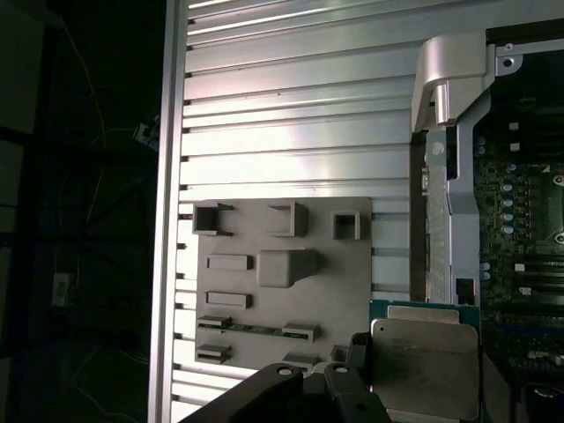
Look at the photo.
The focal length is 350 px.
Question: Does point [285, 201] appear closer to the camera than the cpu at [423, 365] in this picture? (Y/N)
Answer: N

